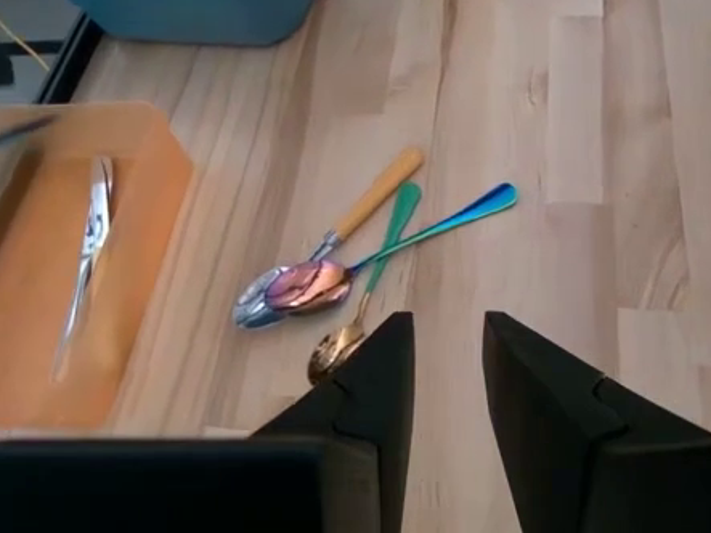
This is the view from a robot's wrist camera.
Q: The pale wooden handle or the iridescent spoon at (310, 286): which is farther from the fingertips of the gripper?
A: the pale wooden handle
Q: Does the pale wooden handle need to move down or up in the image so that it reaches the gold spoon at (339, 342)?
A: down
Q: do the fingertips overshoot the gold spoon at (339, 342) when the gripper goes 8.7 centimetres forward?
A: no
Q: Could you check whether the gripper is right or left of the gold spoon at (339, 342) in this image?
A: right
